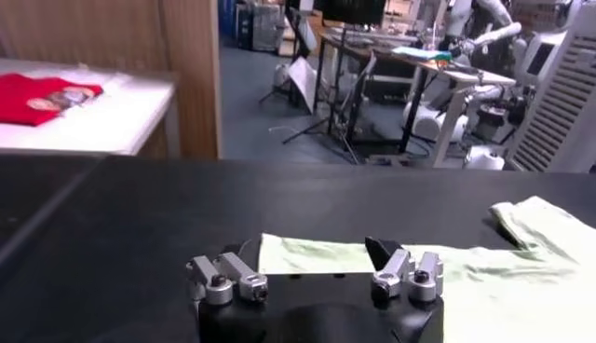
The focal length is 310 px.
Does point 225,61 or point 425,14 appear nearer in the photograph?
point 225,61

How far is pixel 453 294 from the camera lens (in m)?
0.321

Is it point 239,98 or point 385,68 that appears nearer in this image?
point 239,98

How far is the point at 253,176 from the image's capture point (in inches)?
18.96

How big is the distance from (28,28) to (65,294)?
1141 mm

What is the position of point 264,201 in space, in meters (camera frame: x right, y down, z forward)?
(-0.047, 0.041, 0.431)

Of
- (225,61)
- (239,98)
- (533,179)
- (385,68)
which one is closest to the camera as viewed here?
(533,179)

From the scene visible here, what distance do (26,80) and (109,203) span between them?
1.760ft

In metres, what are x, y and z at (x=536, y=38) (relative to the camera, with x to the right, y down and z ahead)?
(1.348, -0.755, 1.712)

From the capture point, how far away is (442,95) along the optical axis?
9.479 feet

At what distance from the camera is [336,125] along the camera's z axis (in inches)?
97.03

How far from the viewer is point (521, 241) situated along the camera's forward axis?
40.7cm

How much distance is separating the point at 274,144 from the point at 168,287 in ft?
7.127

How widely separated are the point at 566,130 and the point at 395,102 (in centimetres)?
281.7

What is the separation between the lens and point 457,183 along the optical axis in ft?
1.759

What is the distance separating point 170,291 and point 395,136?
283.3 centimetres

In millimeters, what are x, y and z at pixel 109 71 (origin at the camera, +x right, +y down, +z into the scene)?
(-542, -289, 869)

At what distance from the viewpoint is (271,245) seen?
0.352 meters

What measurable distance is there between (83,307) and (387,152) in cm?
246.4

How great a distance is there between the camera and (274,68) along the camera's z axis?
480.5 centimetres

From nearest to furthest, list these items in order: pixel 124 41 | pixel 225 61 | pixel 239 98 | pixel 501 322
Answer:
pixel 501 322 < pixel 124 41 < pixel 239 98 < pixel 225 61

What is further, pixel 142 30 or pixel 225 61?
pixel 225 61

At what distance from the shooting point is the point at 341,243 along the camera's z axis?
37.5 cm
